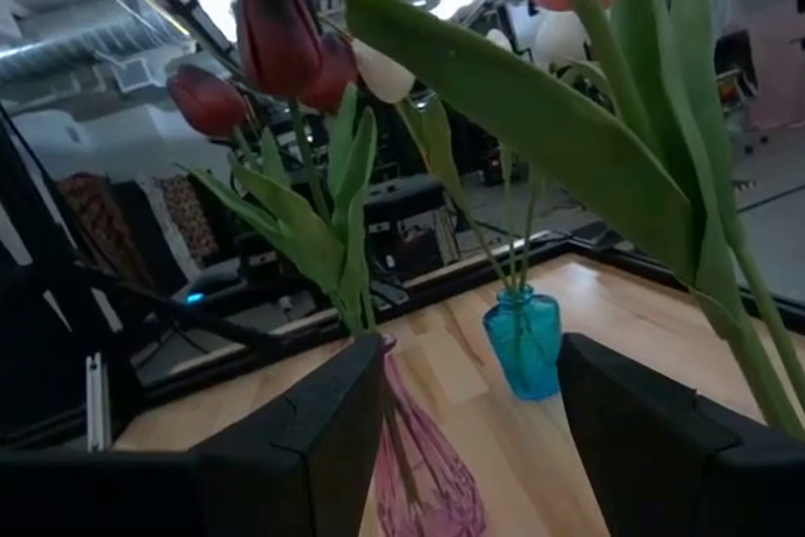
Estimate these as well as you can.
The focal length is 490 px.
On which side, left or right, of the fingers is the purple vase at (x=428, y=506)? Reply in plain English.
Left.
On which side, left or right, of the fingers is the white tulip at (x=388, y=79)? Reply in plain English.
Left.
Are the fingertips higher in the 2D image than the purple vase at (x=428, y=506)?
Yes.
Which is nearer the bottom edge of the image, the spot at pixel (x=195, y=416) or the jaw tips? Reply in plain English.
The spot at pixel (x=195, y=416) is closer to the bottom edge than the jaw tips.
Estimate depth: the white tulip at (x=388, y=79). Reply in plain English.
Around 0.315 meters.
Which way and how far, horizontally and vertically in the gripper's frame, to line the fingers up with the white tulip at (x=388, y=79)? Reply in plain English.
It's 0.039 meters to the left and 0.062 meters up in the gripper's frame.
